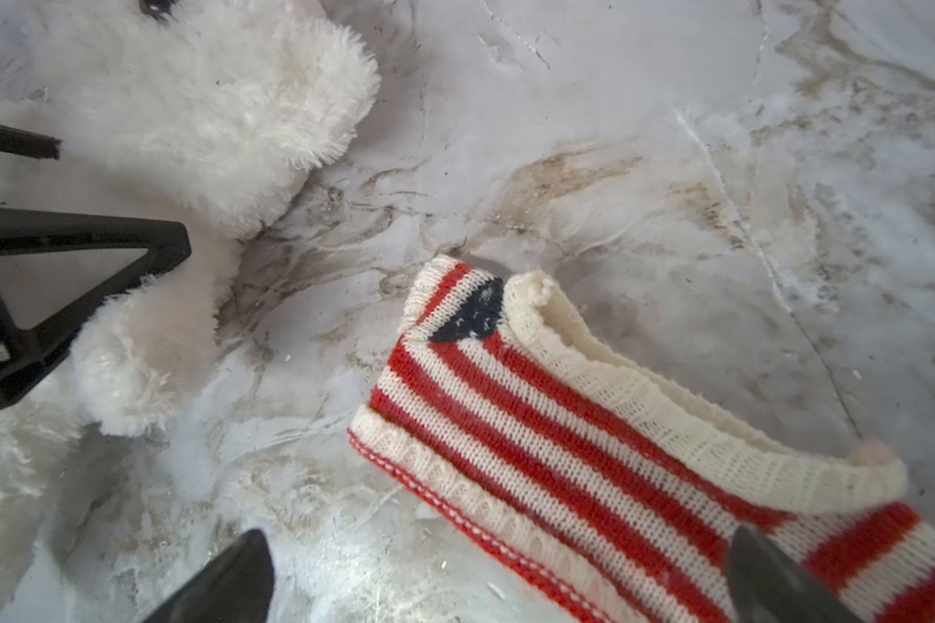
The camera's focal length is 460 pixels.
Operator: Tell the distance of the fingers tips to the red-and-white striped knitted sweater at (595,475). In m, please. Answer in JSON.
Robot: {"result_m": 0.07}
